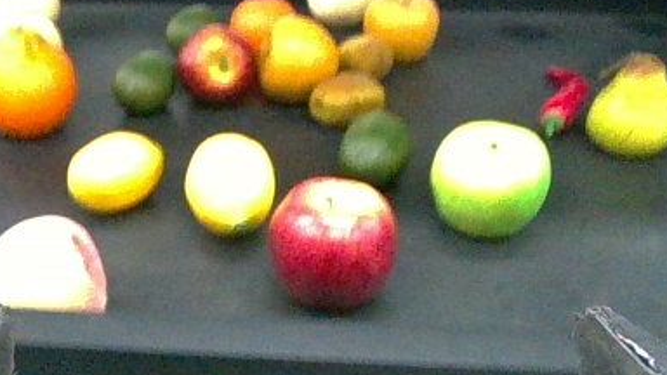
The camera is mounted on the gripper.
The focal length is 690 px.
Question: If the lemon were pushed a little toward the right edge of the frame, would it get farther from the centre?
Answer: No

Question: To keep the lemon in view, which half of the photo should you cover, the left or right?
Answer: Right

